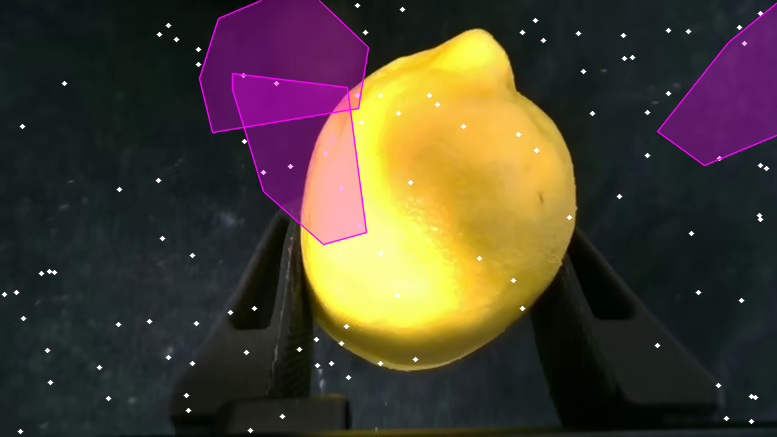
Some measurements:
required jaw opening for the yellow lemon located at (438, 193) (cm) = 6.5
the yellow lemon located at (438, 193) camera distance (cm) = 7.3
